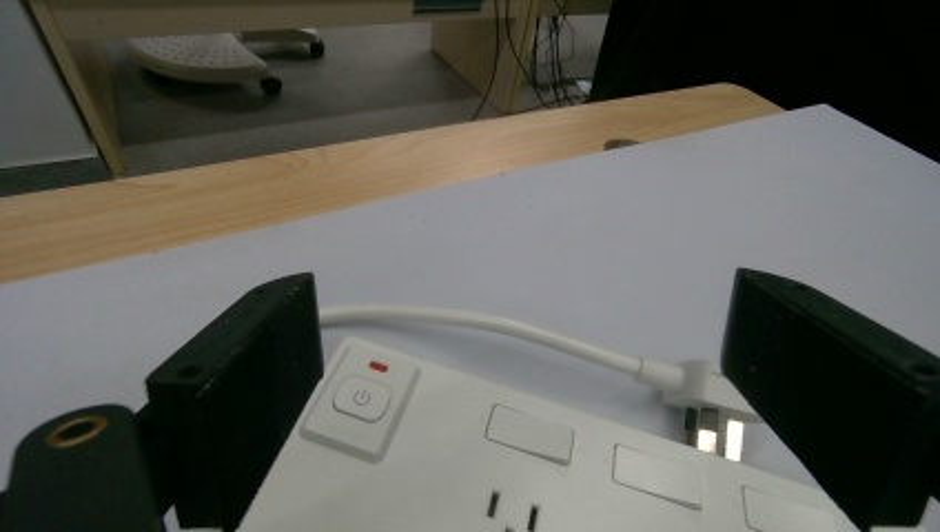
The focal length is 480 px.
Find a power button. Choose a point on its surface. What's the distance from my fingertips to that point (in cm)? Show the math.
Where the fingertips would meet: at (511, 298), depth: about 11.4 cm
Power button: at (364, 395), depth: about 16.4 cm
Ahead = object depth - fingertip depth = 16.4 - 11.4 = 5.0 cm
Right of the fingertips: about -4.6 cm
Down from the fingertips: about 3.7 cm
Straight-line distance = sqrt(ahead^2 + right^2 + down^2) = sqrt(5.0^2 + (-4.6)^2 + 3.7^2) = 7.7 cm
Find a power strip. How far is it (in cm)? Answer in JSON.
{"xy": [426, 448], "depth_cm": 15.7}
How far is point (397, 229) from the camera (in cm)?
26.6
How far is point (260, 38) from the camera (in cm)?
180.0
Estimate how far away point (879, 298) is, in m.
0.283
